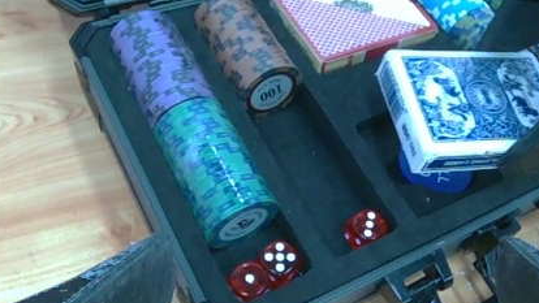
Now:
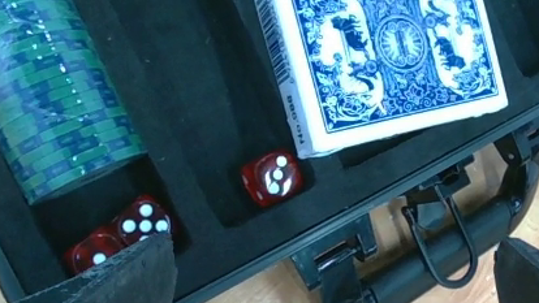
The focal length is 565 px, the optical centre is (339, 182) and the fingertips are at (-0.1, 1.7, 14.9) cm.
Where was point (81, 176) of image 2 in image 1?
[240, 211]
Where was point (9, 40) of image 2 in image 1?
[200, 137]
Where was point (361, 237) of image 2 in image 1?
[439, 268]
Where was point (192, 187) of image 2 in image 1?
[310, 229]
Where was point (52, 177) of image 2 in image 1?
[223, 211]
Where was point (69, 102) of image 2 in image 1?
[233, 167]
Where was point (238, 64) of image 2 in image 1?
[335, 165]
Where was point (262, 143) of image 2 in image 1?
[355, 210]
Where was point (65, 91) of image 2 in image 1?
[231, 162]
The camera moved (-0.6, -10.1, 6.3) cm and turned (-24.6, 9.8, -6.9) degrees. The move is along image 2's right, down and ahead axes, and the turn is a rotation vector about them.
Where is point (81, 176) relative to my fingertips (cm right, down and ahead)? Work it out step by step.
Same point in image 1: (240, 211)
Lens distortion: small
Corrected for the turn = (240, 211) rotated by (24.6, -9.8, 6.9) degrees = (135, -68)
Parallax in y = -68 − 176 = -244 px
Pixels from centre = -68 − 182 = -250 px
Depth = (focal length × move down − pixels from centre × move ahead) ÷ parallax = (565 × (-10.1) − (-250) × 6.3) ÷ (-244) = (-5706.5 − (-1575)) ÷ (-244) = -4131.5 ÷ (-244) = 16.9 cm
Right of the camera = (x − centre x) × depth ÷ focal length = (81 − 339) × 16.9 ÷ 565 = -7.7 cm
Down from the camera = (y − centre y) × depth ÷ focal length = (176 − 182) × 16.9 ÷ 565 = -0.2 cm
From the fingertips = (right, down, depth) − fingertips = (-7.7, -0.2, 16.9) − (-0.1, 1.7, 14.9) = (-7.6, -1.9, 2.0) cm
Would the fingertips close on that exact spot? no
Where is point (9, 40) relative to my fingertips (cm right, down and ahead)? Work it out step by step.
Same point in image 1: (200, 137)
Lens distortion: small
Corrected for the turn = (200, 137) rotated by (24.6, -9.8, 6.9) degrees = (84, -174)
Parallax in y = -174 − 40 = -214 px
Pixels from centre = -174 − 182 = -356 px
Depth = (focal length × move down − pixels from centre × move ahead) ÷ parallax = (565 × (-10.1) − (-356) × 6.3) ÷ (-214) = (-5706.5 − (-2242.8)) ÷ (-214) = -3463.7 ÷ (-214) = 16.2 cm
Right of the camera = (x − centre x) × depth ÷ focal length = (9 − 339) × 16.2 ÷ 565 = -9.5 cm
Down from the camera = (y − centre y) × depth ÷ focal length = (40 − 182) × 16.2 ÷ 565 = -4.1 cm
From the fingertips = (right, down, depth) − fingertips = (-9.5, -4.1, 16.2) − (-0.1, 1.7, 14.9) = (-9.4, -5.8, 1.3) cm
Would the fingertips close on that exact spot? no
